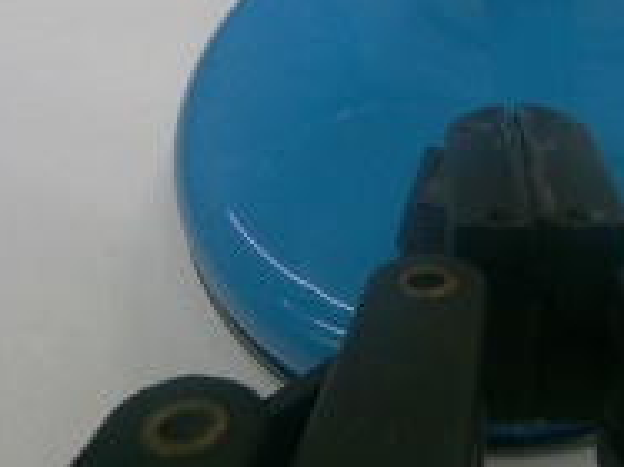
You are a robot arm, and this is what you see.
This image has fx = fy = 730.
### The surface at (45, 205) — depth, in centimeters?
~18.9 centimeters

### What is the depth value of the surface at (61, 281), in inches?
~6.9 inches

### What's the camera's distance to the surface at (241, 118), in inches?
~6.1 inches

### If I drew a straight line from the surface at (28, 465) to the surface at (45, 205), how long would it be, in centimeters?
~6.2 centimeters

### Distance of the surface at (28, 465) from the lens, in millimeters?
~155 millimeters

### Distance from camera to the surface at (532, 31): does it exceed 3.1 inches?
Yes

